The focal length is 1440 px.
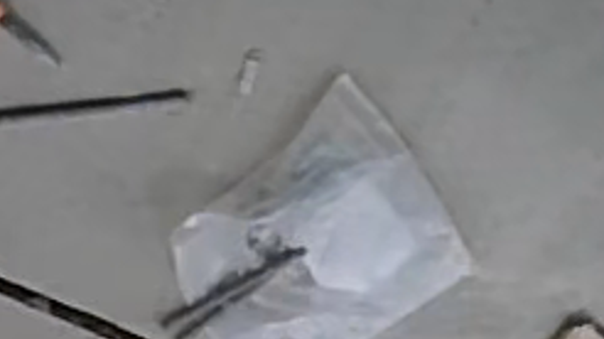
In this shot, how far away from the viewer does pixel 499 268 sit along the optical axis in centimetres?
108.7

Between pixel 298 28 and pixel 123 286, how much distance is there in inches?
8.85

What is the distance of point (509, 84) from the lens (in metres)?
1.078

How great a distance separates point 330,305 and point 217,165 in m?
0.131

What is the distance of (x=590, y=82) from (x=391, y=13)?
163mm

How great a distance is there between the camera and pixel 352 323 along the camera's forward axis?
41.35 inches

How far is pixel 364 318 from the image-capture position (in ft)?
3.449

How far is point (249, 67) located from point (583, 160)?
0.267 metres

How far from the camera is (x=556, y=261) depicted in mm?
1095

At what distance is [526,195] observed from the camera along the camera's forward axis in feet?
3.576

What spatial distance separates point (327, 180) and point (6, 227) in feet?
0.759

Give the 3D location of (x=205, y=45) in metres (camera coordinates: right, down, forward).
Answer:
(-0.069, -0.089, 1.027)

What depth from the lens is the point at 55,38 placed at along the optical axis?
3.292ft

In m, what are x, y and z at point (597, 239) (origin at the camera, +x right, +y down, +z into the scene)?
(0.226, 0.053, 1.099)

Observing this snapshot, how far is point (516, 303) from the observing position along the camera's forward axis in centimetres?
109.0

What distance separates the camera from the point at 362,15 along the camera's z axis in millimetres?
1050

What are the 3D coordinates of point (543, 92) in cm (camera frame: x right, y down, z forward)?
(18.2, -5.8, 108.3)

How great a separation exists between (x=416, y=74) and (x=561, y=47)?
0.372 ft
